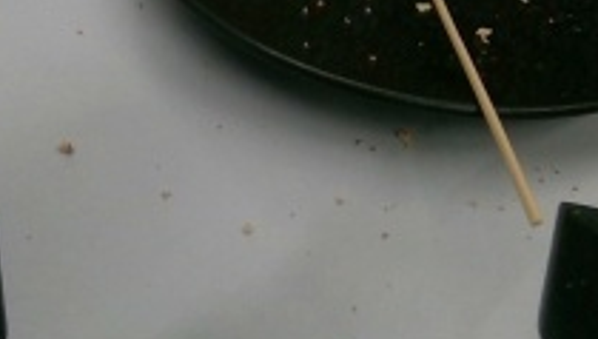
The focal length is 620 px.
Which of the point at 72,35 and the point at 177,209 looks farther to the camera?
the point at 72,35

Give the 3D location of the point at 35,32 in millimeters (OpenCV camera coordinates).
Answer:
(-85, -44, 192)

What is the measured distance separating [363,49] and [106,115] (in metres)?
0.077

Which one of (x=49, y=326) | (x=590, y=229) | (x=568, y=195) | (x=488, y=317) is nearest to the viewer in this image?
(x=590, y=229)

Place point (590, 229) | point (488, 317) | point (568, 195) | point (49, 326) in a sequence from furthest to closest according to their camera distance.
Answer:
point (568, 195), point (488, 317), point (49, 326), point (590, 229)

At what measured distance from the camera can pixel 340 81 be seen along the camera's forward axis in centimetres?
16.5

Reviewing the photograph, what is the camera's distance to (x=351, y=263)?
0.160m

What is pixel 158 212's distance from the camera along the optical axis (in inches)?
6.30

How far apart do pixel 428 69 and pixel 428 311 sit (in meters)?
0.068

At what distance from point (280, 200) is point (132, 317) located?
0.166ft

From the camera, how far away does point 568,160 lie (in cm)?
19.2

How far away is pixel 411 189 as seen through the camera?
0.581ft

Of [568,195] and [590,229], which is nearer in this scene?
[590,229]

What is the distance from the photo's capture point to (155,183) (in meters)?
0.165

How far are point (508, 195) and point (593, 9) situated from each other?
3.06 inches

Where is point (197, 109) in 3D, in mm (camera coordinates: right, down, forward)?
(-30, -18, 183)

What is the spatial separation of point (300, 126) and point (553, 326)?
0.337 feet

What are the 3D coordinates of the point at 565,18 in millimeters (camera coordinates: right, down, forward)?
(83, -48, 213)

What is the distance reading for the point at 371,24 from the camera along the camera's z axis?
7.81 inches

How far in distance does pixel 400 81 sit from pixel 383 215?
0.036m

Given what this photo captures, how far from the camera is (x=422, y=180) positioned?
0.180 metres

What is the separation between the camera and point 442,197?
177 millimetres

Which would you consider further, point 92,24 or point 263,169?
point 92,24
